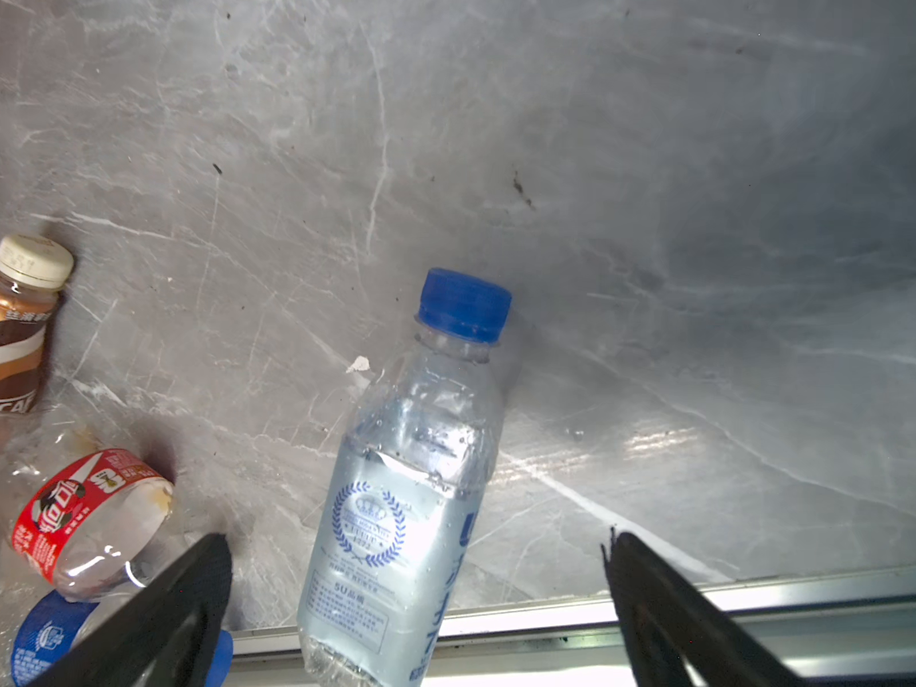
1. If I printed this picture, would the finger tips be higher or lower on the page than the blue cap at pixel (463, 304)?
Lower
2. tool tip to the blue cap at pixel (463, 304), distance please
Roughly 2.8 in
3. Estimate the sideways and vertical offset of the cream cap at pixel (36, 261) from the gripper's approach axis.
Left: 8.6 in, up: 0.9 in
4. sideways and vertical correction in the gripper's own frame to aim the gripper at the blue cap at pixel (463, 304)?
Right: 0.7 in, up: 1.5 in
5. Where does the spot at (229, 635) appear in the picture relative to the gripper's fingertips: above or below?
Below
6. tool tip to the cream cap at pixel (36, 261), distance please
Roughly 10.6 in
